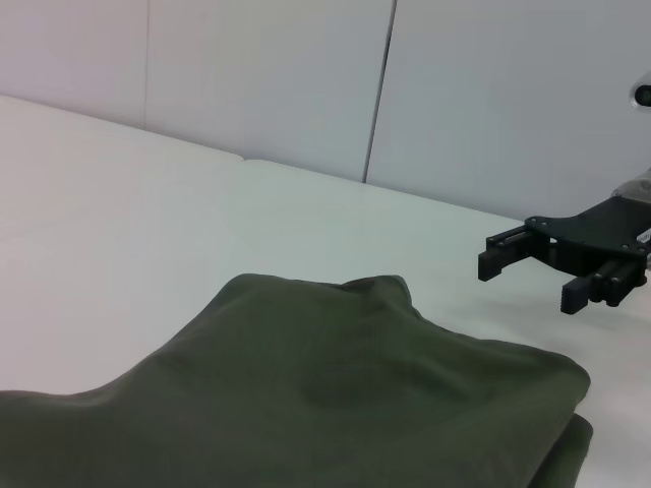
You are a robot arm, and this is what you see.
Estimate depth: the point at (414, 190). approximately 84.8 cm
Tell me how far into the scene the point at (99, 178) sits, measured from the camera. approximately 72.5 cm
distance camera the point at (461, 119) approximately 79.4 cm
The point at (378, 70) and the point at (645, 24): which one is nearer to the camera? the point at (645, 24)
